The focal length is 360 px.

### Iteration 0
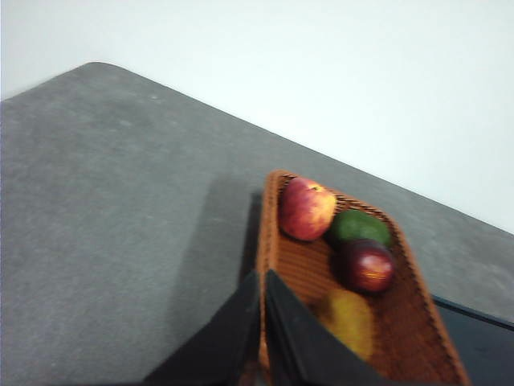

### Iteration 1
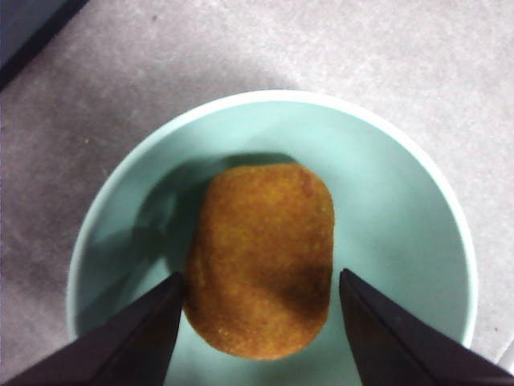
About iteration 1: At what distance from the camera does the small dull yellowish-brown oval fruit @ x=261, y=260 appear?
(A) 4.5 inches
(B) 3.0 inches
A
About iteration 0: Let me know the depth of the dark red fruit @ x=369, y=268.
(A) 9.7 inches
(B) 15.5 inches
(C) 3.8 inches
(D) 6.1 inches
B
